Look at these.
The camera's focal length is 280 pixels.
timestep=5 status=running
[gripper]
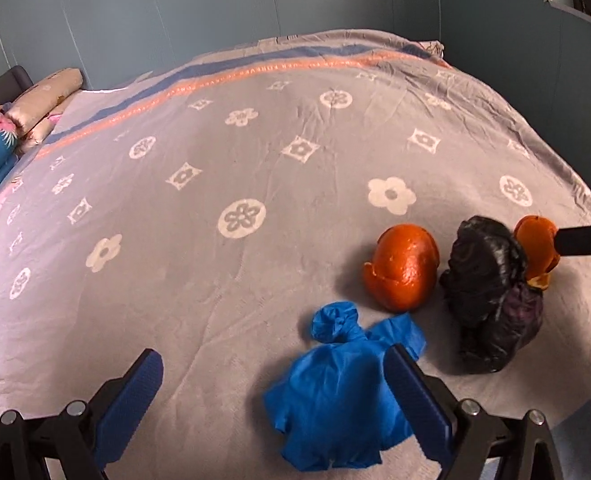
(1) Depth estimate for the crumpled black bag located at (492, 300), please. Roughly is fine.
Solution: Roughly 11 centimetres from the viewpoint.
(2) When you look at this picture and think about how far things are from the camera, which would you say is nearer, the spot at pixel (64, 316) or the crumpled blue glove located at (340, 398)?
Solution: The crumpled blue glove located at (340, 398) is in front.
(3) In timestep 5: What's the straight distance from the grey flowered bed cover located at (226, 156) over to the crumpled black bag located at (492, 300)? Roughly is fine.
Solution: 29 centimetres
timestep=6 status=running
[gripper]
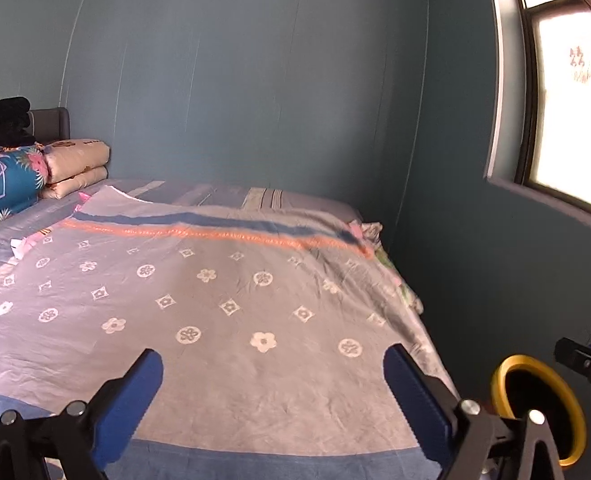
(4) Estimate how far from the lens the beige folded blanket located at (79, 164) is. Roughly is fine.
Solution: Around 126 centimetres.
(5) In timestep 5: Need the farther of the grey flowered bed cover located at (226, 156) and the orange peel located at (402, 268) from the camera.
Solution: That would be the grey flowered bed cover.
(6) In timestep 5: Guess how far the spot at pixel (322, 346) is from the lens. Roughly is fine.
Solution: Roughly 13 centimetres from the viewpoint.
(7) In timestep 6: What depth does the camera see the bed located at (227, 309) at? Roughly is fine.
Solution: 52 centimetres.
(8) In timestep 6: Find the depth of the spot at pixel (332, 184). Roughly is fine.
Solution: The spot at pixel (332, 184) sits about 173 centimetres away.
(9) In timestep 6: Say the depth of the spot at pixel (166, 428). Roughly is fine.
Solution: About 26 centimetres from the camera.
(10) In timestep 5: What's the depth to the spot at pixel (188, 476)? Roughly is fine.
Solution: It's about 10 centimetres away.
